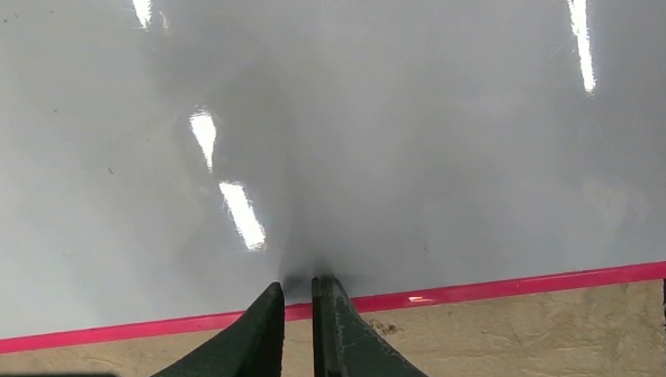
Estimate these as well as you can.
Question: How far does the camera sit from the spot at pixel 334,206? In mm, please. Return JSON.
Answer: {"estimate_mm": 138}

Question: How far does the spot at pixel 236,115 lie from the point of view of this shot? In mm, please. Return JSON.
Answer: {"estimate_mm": 129}

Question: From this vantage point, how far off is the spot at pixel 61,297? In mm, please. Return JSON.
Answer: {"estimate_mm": 155}

